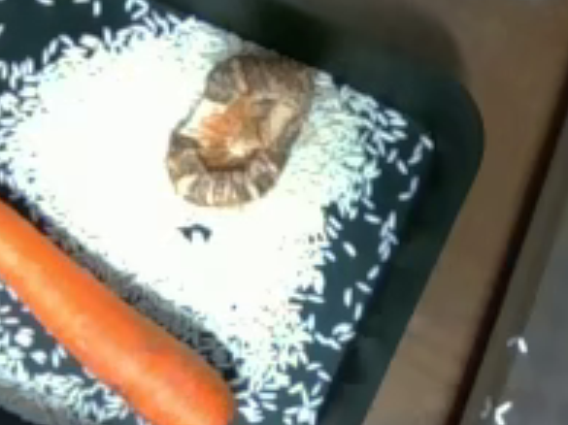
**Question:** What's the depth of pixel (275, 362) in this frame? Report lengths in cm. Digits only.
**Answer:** 35.9

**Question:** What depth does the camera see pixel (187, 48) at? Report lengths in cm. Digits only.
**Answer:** 36.7

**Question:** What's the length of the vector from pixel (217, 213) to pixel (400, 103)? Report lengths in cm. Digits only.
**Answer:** 8.3

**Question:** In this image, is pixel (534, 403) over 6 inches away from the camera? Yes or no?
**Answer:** yes

